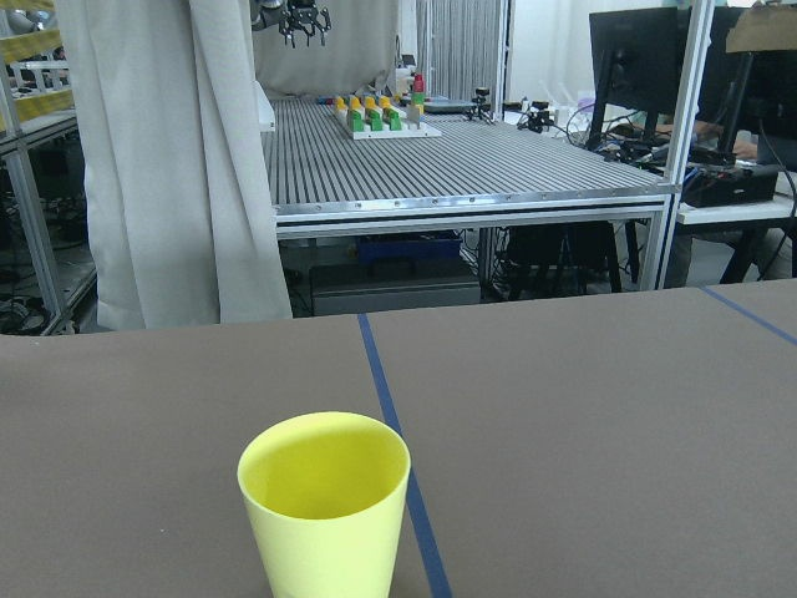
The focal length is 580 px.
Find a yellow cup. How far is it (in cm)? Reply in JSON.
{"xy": [321, 476], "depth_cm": 30.2}
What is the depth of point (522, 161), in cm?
151.1
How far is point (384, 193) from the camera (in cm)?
120.5
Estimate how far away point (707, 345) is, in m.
0.547
